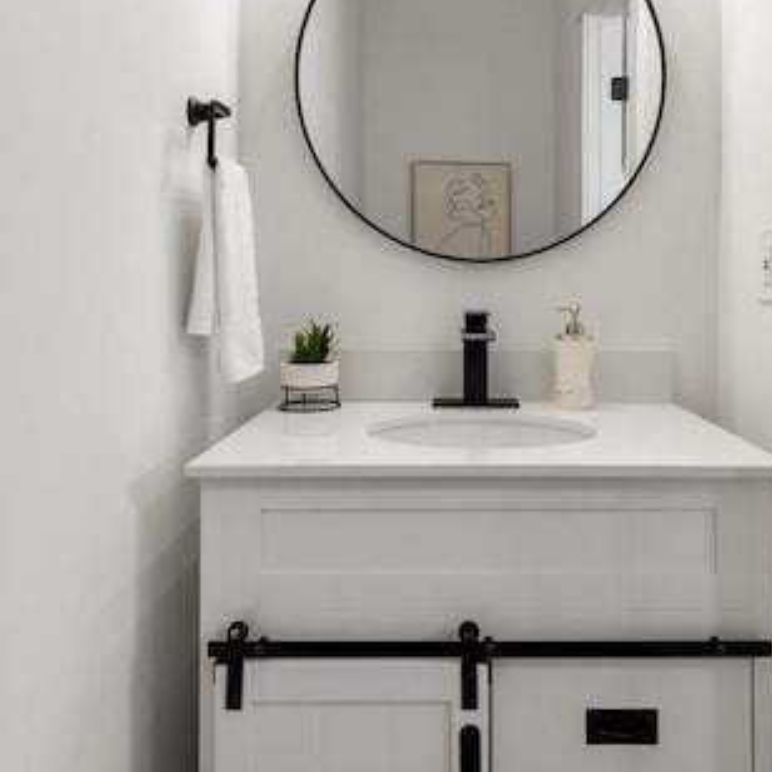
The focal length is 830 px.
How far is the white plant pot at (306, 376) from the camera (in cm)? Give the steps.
Opposite edges: (280, 376), (340, 373)
True size ≈ 11.3 cm
Size in the image = sqrt((340 - 280)^2 + (376 - 373)^2) = 60 px
Depth = focal length * true size / size in the image = 830 * 11.3 / 60 = 156.3 cm
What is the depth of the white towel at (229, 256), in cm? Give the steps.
Opposite edges: (218, 159), (235, 384)
True size ≈ 37.0 cm
Size in the image = sqrt((235 - 218)^2 + (384 - 159)^2) = 226 px
Depth = focal length * true size / size in the image = 830 * 37.0 / 226 = 135.9 cm
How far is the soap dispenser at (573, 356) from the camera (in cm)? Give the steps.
Opposite edges: (574, 303), (574, 409)
True size ≈ 21.1 cm
Size in the image = 409 - 303 = 106 px
Depth = focal length * true size / size in the image = 830 * 21.1 / 106 = 165.2 cm
